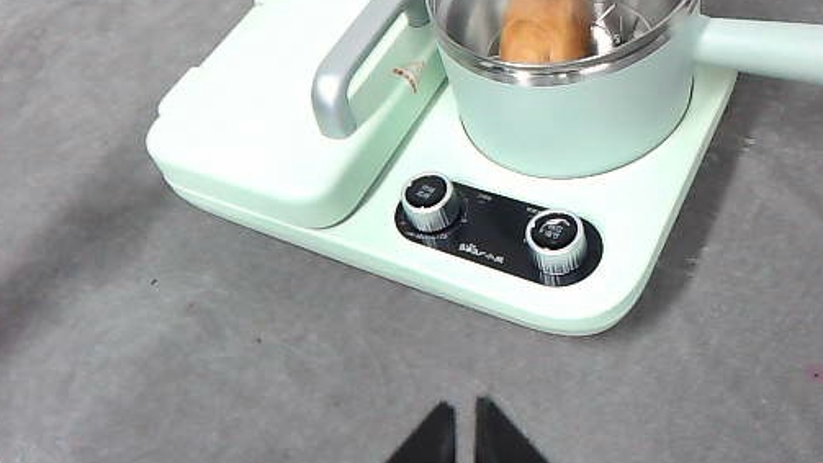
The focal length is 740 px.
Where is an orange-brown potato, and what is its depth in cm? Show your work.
Location: (548, 10)
Endpoints: (504, 18), (591, 18)
Span in pixels = 591 - 504 = 87 px
Real span ≈ 5.1 cm
Depth = focal length * real span / span in pixels = 740 * 5.1 / 87 = 43.4 cm
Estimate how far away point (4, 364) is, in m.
0.535
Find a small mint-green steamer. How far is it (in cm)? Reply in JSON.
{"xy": [570, 120], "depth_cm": 41.4}
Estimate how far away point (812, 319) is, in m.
0.429
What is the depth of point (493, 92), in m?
0.416
